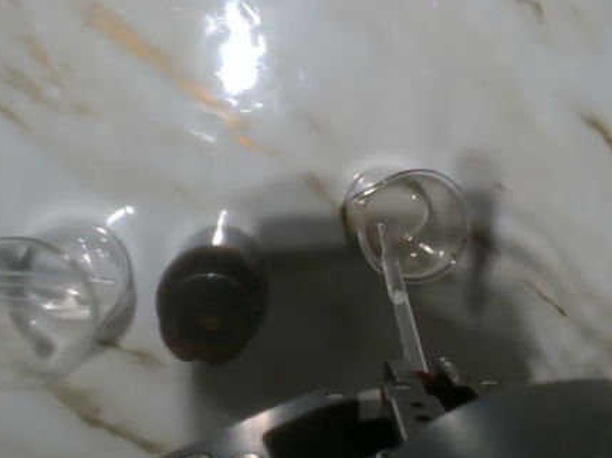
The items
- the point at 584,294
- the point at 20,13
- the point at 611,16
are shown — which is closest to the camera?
the point at 20,13

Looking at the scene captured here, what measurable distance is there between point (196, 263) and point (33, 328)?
0.140 m

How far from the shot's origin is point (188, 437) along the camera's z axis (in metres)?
0.402

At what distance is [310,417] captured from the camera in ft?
0.415

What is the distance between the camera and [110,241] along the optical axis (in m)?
0.380

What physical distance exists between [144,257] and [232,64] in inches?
4.91

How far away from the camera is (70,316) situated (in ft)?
1.257

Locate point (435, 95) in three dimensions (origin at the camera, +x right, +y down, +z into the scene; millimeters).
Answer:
(78, -80, 386)

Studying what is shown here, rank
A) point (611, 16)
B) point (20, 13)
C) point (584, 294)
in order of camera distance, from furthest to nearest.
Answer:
1. point (584, 294)
2. point (611, 16)
3. point (20, 13)

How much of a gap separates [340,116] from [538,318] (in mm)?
183

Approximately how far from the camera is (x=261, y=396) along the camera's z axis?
15.86 inches

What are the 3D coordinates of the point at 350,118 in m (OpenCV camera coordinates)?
(0.026, -0.066, 0.383)

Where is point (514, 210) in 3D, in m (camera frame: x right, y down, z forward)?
(0.131, -0.012, 0.400)

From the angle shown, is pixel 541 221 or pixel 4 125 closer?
pixel 4 125

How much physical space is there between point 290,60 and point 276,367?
0.616 feet

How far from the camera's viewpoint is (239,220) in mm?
386

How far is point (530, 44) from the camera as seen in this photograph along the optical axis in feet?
1.267

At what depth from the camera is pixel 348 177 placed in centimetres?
38.8

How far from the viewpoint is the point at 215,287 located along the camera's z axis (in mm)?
289

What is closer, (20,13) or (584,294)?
(20,13)

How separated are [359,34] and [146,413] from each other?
0.862ft

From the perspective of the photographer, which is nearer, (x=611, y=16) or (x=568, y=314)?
(x=611, y=16)

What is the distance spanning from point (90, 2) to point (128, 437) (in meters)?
0.258
